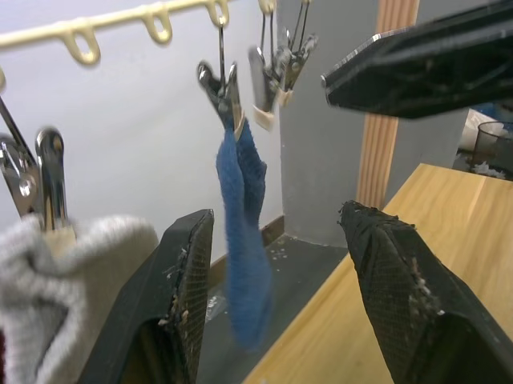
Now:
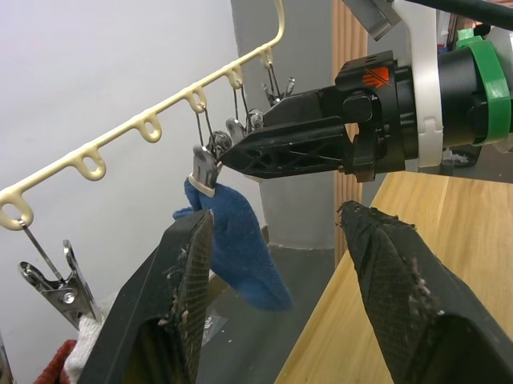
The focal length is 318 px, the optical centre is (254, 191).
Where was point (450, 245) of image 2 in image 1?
[478, 243]
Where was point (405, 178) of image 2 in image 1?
[436, 173]
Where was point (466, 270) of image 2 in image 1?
[494, 270]
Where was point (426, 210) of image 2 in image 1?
[456, 205]
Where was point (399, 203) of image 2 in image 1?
[427, 196]
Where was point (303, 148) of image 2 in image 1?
moved
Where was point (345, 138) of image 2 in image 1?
moved
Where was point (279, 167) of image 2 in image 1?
moved
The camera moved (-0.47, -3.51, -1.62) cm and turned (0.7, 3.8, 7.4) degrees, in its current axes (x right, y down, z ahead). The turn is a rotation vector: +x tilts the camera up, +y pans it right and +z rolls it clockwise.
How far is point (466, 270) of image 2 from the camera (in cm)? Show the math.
In image 1: (494, 270)
Lens distortion: small
Without the rotation = (494, 270) rotated by (-0.7, -3.8, -7.4) degrees = (471, 241)
Shift in y = 241 - 270 = -29 px
Pixels from centre = 241 - 191 = 50 px
Depth = (focal length · move down - pixels from centre · move ahead) / shift = (318 · (-3.51) - 50 · (-1.62)) / (-29) = (-1116.18 - (-81)) / (-29) = -1035.18 / (-29) = 35.7 cm
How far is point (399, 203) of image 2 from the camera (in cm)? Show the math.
In image 1: (427, 196)
Lens distortion: small
Without the rotation = (427, 196) rotated by (-0.7, -3.8, -7.4) degrees = (400, 179)
Shift in y = 179 - 203 = -24 px
Pixels from centre = 179 - 191 = -12 px
Depth = (focal length · move down - pixels from centre · move ahead) / shift = (318 · (-3.51) - (-12) · (-1.62)) / (-24) = (-1116.18 - 19.44) / (-24) = -1135.62 / (-24) = 47.3 cm
